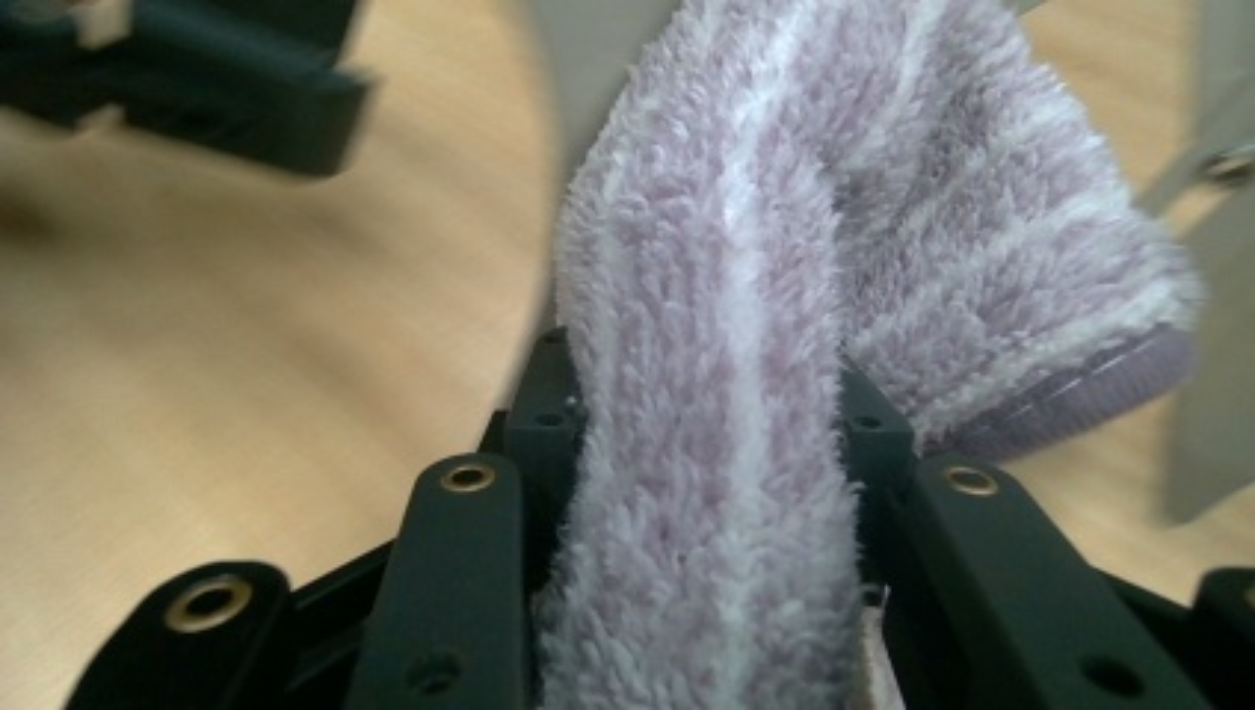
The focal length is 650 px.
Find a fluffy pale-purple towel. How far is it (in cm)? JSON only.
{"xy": [848, 190], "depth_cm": 10.2}
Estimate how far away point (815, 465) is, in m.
0.073
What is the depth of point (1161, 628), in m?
0.062
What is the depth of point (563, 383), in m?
0.087
